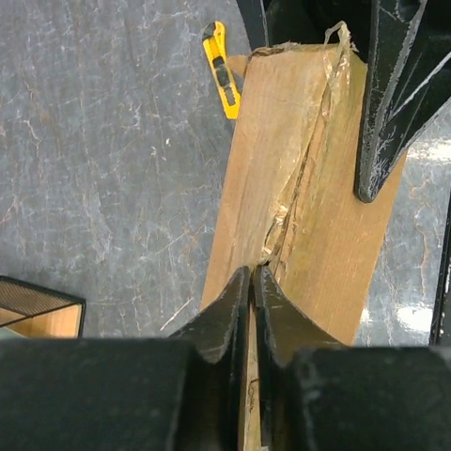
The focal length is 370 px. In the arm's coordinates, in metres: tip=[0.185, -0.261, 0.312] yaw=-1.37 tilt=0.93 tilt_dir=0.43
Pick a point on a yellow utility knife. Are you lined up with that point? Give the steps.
Yellow utility knife: pixel (214, 33)
Going straight down, the gripper lands at: (329, 246)
Offset right in the image ~ -0.139 m
Offset up in the image ~ 0.268 m
Image right, in the arm's axes = (cos(yaw), sin(yaw)) = (cos(-1.37), sin(-1.37)) = (0.199, -0.980)
Image up, in the arm's axes = (-sin(yaw), cos(yaw)) = (0.980, 0.199)
Move = offset right * image right + offset up * image up = -0.139 * (0.199, -0.980) + 0.268 * (0.980, 0.199) = (0.235, 0.190) m
Goal = tip + move = (0.185, -0.261) + (0.235, 0.190) = (0.420, -0.071) m
Distance to move = sqrt(0.235**2 + 0.190**2) = 0.302 m
Lined up (within 0.02 m)? 0.302 >= 0.02, so no
